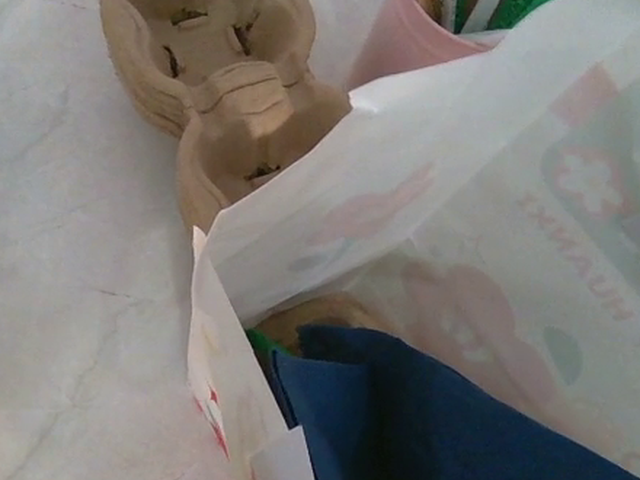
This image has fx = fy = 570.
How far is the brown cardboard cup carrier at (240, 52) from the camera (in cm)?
31.0
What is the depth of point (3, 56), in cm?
37.2
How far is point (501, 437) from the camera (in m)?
0.168
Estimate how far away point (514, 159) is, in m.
0.170
